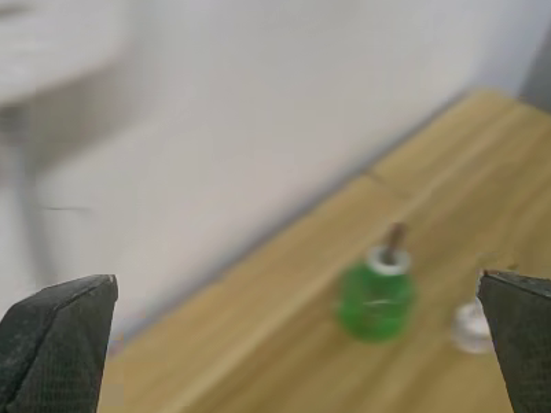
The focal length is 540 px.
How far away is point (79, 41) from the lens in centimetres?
16.0

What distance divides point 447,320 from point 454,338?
0.55 inches

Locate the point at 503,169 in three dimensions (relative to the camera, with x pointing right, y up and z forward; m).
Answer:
(0.191, 0.031, 0.471)

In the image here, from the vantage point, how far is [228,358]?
305 millimetres

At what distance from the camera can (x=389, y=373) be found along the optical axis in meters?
0.305

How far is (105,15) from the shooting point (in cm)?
16.2

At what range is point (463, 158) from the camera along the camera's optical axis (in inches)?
18.90

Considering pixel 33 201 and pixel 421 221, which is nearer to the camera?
pixel 33 201

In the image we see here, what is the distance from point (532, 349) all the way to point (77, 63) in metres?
0.143

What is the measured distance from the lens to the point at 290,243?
384 millimetres

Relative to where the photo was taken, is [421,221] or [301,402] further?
[421,221]

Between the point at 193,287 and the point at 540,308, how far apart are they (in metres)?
0.276

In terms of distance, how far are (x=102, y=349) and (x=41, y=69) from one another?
0.100 metres

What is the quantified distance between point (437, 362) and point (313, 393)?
7.5 cm

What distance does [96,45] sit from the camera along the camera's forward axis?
165 millimetres

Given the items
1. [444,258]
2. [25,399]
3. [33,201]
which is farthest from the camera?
[444,258]

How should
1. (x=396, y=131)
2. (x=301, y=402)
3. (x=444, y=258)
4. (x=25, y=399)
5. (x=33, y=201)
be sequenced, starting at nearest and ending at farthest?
(x=25, y=399)
(x=33, y=201)
(x=301, y=402)
(x=444, y=258)
(x=396, y=131)

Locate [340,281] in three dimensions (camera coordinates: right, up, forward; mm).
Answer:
(41, -49, 356)

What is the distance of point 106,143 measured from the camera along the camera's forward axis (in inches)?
8.84

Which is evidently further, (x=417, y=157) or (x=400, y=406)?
(x=417, y=157)

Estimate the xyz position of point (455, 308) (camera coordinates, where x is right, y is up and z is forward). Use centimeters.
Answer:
(11.3, -6.4, 34.6)

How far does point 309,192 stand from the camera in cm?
40.5

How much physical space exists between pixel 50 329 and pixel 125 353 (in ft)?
0.822
